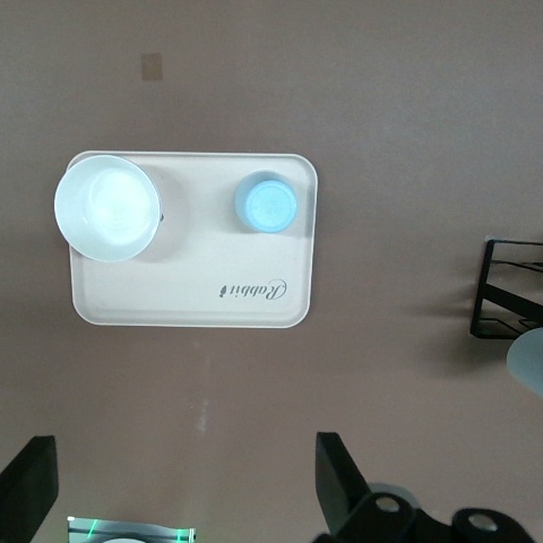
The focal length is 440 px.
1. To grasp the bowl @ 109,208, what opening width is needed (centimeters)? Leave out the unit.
11.8
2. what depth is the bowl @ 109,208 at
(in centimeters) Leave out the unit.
53.4
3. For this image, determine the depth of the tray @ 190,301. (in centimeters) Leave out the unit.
57.5
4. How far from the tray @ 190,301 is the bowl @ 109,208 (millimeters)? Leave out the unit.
156
